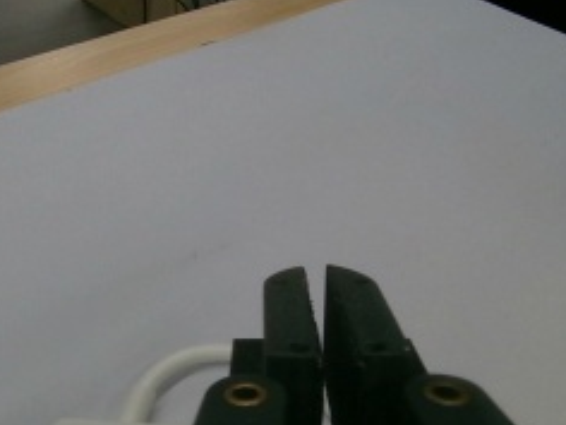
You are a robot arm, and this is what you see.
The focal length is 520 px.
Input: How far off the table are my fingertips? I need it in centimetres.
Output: The drop is 9.5 cm.
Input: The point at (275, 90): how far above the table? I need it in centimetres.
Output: It's 0.0 cm up.
